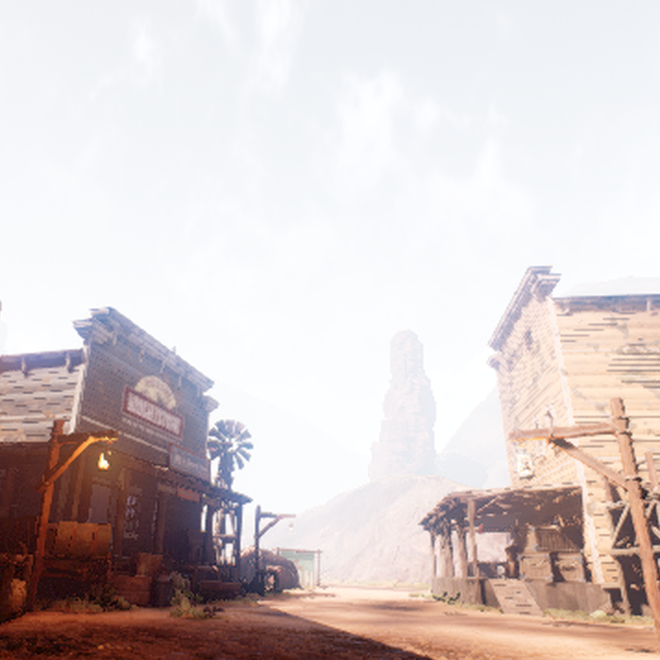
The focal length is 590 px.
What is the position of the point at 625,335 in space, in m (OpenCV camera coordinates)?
(10.83, 0.11, 24.29)

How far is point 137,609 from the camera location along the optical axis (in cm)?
1208

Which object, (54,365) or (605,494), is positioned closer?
(54,365)

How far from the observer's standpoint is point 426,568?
6334cm

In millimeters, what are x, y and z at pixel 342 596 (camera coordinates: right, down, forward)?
(290, 11681, 27045)

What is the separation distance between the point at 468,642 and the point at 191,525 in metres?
17.7

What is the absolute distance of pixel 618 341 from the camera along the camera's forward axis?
24225mm

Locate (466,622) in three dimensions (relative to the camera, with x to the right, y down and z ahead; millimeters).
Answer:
(2955, 6644, 14491)

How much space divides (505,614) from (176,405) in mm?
13960

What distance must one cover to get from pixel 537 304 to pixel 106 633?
22.7m

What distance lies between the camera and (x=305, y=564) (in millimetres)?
41132

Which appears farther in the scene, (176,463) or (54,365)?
(176,463)

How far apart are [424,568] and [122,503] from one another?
172 ft

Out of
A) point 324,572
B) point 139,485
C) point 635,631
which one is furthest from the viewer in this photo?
point 324,572

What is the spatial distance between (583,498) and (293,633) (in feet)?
52.0

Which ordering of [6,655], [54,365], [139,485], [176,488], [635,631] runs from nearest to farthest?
[6,655] → [635,631] → [54,365] → [176,488] → [139,485]

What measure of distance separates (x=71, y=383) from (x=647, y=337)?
68.9 feet

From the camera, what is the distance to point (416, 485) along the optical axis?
7919 cm

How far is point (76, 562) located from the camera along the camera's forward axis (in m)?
11.8

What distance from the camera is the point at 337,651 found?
7.48 m

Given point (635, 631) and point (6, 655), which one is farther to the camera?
point (635, 631)

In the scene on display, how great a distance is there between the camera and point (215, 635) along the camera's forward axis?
8.41 metres

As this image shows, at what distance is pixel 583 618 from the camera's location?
56.6ft
